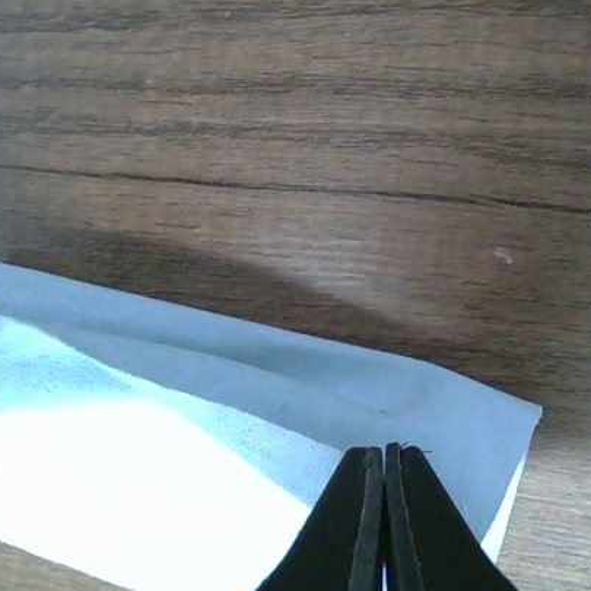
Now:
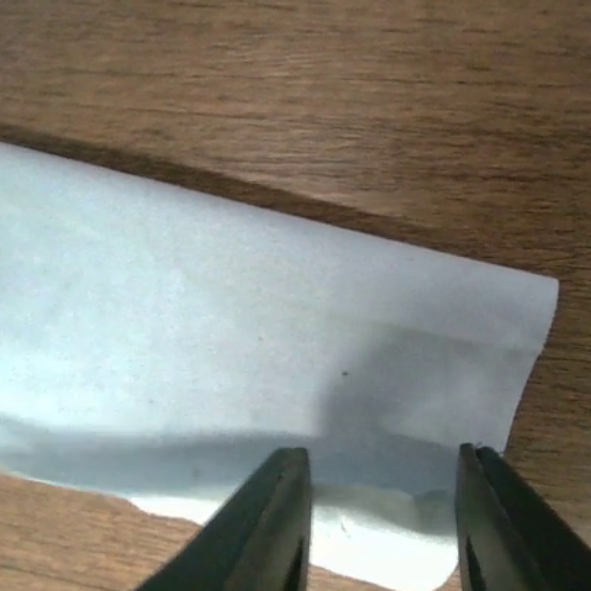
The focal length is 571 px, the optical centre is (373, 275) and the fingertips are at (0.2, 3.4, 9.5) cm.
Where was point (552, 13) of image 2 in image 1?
[523, 274]
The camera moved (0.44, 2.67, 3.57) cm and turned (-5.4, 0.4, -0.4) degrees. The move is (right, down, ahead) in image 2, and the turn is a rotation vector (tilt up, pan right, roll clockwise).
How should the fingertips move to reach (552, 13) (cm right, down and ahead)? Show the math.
In image 1: (523, 274)
Lens distortion: small
With the camera's turn undone = (523, 274) rotated by (5.4, -0.4, 0.4) degrees = (520, 221)
Shift in y = 221 − 13 = 208 px
Pixels from centre = 221 − 275 = -54 px
Depth = (focal length × move down − pixels from centre × move ahead) / shift = (571 × 2.67 − (-54) × 3.57) / 208 = (1524.57 − (-192.78)) / 208 = 1717.35 / 208 = 8.3 cm
Right of the camera = (x − centre x) × depth / focal length = (552 − 373) × 8.3 / 571 = 2.6 cm
Down from the camera = (y − centre y) × depth / focal length = (13 − 275) × 8.3 / 571 = -3.8 cm
Offset = (right, down, depth) − fingertips = (2.6, -3.8, 8.3) − (0.2, 3.4, 9.5) = (2.4, -7.2, -1.2) cm
Between the fingers? no
